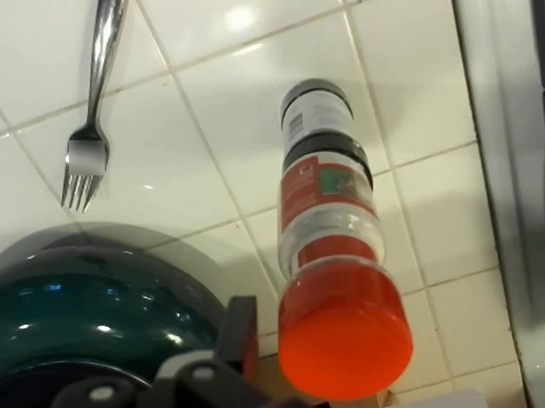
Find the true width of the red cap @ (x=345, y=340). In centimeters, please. 4.2 cm, roughly.
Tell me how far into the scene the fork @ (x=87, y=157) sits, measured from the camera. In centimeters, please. 36.0 cm from the camera.
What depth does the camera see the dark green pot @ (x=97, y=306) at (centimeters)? Roughly 35.7 cm.
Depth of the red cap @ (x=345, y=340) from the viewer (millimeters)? About 185 mm.
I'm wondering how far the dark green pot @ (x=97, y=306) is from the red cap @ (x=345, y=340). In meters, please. I get 0.225 m.
